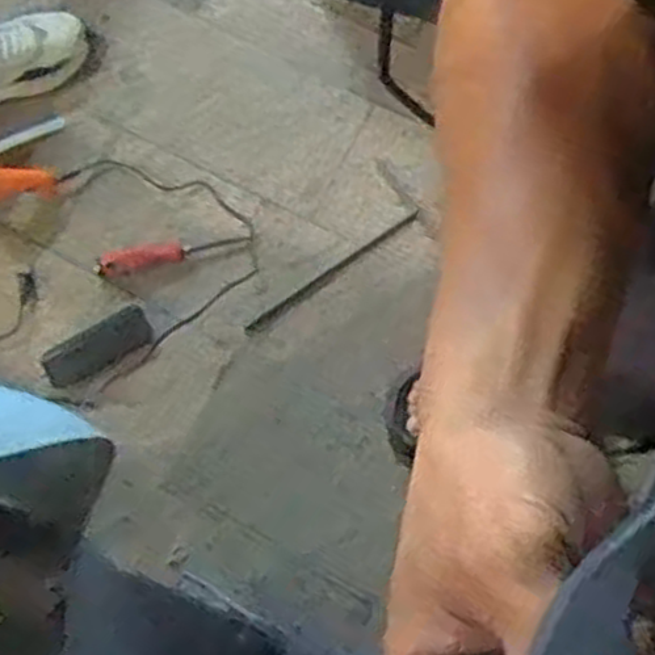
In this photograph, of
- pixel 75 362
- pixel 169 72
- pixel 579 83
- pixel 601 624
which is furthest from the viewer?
pixel 169 72

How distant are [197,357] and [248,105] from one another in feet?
1.165

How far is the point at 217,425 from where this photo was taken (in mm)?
1179

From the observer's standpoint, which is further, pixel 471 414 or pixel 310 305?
pixel 310 305

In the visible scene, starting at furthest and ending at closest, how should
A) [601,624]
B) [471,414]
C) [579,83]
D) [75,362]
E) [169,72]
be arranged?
1. [169,72]
2. [75,362]
3. [579,83]
4. [471,414]
5. [601,624]

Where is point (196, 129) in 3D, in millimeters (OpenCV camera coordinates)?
(-174, -264, 1265)

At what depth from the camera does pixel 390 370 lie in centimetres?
121.7

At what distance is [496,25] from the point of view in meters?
0.357

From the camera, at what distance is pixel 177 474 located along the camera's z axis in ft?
3.795

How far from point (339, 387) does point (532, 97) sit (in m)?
0.884

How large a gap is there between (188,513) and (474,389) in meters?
0.890

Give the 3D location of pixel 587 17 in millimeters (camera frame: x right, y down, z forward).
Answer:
(92, -110, 344)

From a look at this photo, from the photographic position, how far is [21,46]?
1189mm

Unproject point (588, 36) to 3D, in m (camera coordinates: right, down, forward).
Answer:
(0.092, -0.103, 0.343)

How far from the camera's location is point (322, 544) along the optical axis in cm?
115.2

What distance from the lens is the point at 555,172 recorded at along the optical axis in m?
0.336

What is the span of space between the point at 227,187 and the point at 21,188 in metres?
0.261

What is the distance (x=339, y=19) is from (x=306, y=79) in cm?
10.0

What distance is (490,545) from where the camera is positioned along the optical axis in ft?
0.856

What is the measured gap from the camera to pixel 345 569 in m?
1.142

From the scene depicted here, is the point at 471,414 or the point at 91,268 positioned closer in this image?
the point at 471,414

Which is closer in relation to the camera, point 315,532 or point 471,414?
point 471,414

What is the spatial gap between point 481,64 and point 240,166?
3.016 ft
